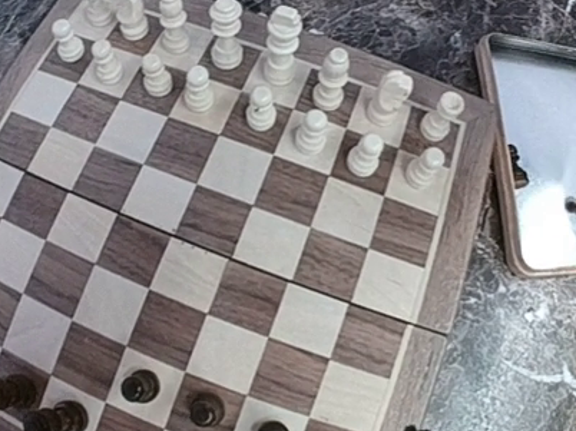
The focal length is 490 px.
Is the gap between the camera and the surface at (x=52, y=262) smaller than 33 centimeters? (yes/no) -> Yes
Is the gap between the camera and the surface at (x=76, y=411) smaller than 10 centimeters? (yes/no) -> No
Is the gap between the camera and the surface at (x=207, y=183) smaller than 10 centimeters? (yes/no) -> No
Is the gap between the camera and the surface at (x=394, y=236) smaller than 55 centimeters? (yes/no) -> Yes
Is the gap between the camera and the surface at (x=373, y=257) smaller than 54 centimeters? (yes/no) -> Yes
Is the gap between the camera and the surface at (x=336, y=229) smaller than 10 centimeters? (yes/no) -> No
